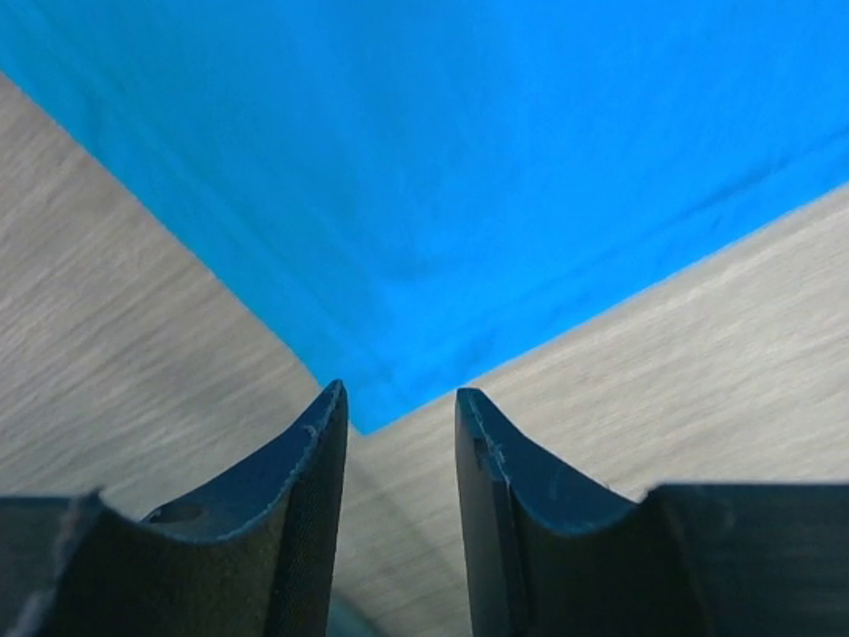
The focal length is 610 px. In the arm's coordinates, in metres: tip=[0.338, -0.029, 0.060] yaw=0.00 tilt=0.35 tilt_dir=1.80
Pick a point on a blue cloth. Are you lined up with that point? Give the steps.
Blue cloth: at (433, 151)
Spot straight below the gripper: (418, 303)
Offset right in the picture ≈ 0.004 m
Offset up in the picture ≈ 0.047 m
Picture right, in the arm's axes = (cos(yaw), sin(yaw)) = (cos(0.00), sin(0.00)) = (1.000, 0.000)
Picture up, in the arm's axes = (-sin(yaw), cos(yaw)) = (0.000, 1.000)
Move = offset right × picture right + offset up × picture up = 0.004 × (1.000, 0.000) + 0.047 × (0.000, 1.000) = (0.004, 0.047) m
Target = tip + move = (0.338, -0.029) + (0.004, 0.047) = (0.342, 0.018) m
Length of the move = √(0.004² + 0.047²) = 0.047 m
Lined up (within 0.02 m)? 0.047 ≥ 0.02, so no
